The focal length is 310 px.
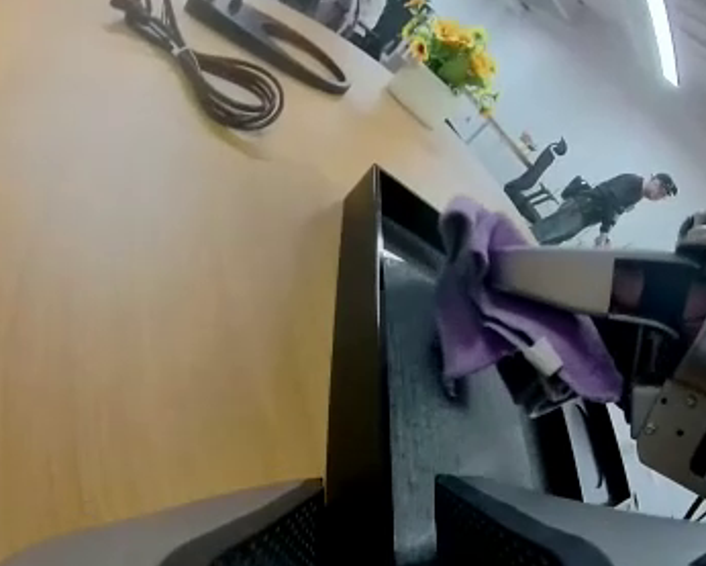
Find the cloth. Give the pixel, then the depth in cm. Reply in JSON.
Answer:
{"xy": [476, 291], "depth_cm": 16.5}

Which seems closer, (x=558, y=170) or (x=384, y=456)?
(x=384, y=456)

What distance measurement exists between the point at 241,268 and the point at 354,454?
95mm

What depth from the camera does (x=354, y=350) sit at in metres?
0.134

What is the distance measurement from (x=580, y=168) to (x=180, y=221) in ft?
13.396

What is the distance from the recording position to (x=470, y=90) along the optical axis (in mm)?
466

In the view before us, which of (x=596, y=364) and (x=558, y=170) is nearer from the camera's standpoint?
(x=596, y=364)

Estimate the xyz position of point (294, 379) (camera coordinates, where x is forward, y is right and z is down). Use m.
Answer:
(0.126, -0.025, 0.040)

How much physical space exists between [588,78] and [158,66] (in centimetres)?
469.0

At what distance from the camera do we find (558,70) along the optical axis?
3.156m

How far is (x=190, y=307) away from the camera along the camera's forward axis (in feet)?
0.385

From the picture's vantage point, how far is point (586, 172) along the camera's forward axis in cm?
288.7

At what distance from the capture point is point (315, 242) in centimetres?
18.0

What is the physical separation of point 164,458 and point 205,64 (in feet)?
0.831

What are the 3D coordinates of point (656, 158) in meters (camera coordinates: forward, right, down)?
(2.324, 3.152, -1.444)

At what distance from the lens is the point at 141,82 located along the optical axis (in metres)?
0.168

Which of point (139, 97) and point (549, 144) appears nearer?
point (139, 97)

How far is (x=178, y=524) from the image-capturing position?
6.2cm
